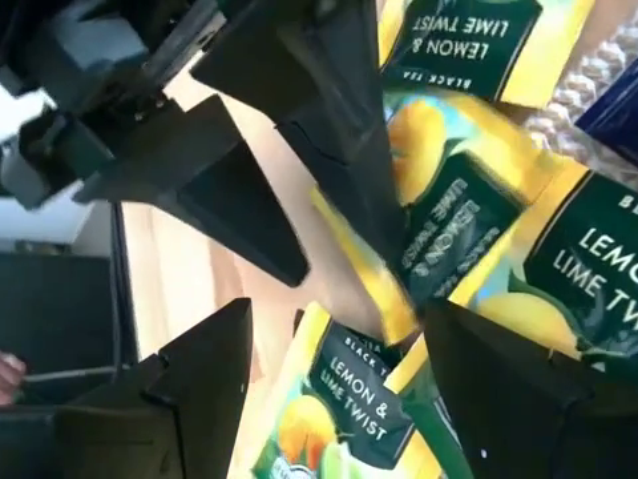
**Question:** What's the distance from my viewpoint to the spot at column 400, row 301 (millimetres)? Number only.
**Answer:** 131

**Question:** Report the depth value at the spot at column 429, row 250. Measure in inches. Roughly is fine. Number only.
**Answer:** 5

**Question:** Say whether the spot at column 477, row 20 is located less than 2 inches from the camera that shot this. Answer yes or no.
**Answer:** no

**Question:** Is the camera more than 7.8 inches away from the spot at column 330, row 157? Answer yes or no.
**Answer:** no

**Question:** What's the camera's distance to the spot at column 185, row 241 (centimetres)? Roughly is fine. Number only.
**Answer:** 25

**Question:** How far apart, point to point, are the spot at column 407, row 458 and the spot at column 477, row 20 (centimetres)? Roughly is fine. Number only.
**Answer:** 13

